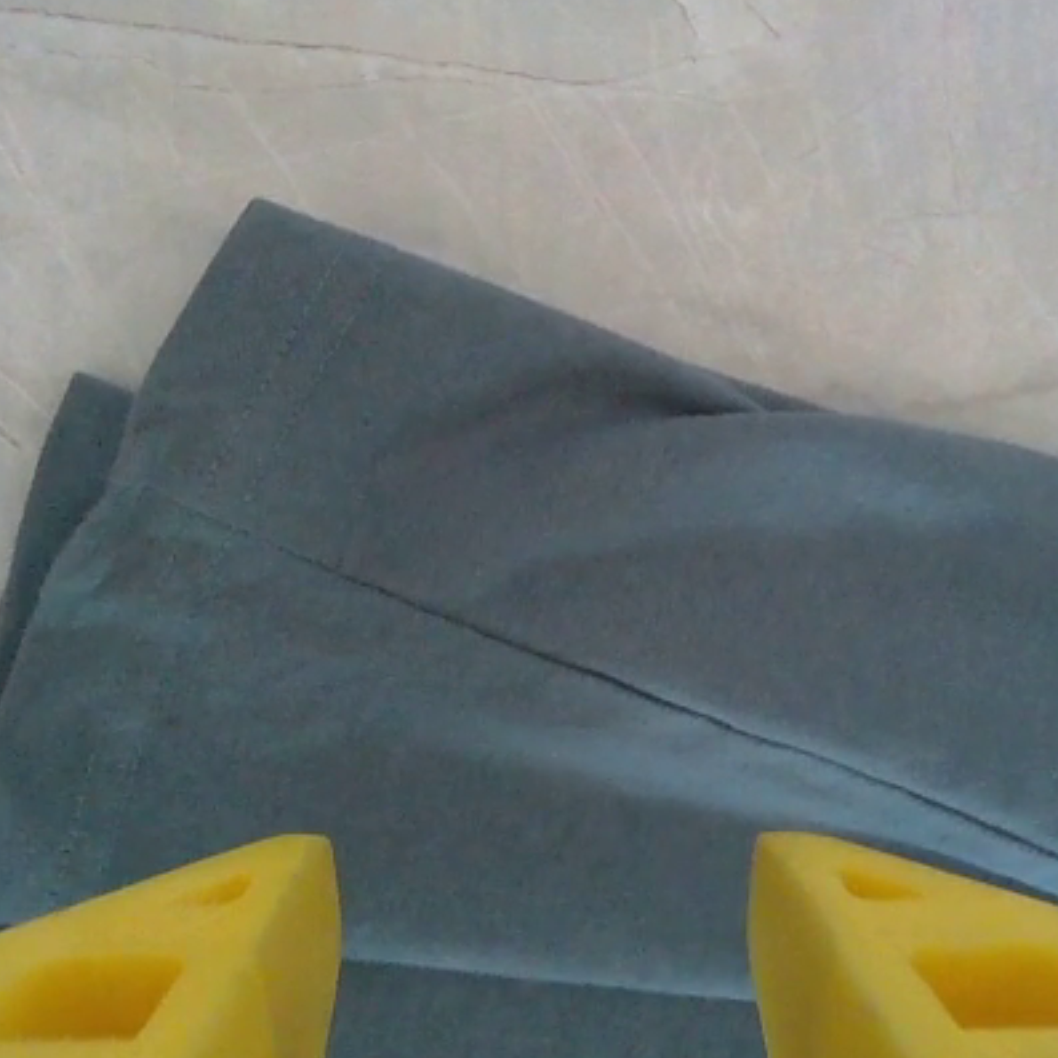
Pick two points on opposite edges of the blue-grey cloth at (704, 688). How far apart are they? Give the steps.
Actual span: about 11.2 cm
Endpoints: (664, 996), (745, 383)
Span in the image = sqrt((745 - 664)^2 + (996 - 383)^2) = 618 px
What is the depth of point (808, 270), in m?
0.20
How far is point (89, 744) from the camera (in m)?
0.16
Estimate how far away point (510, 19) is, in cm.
18.0
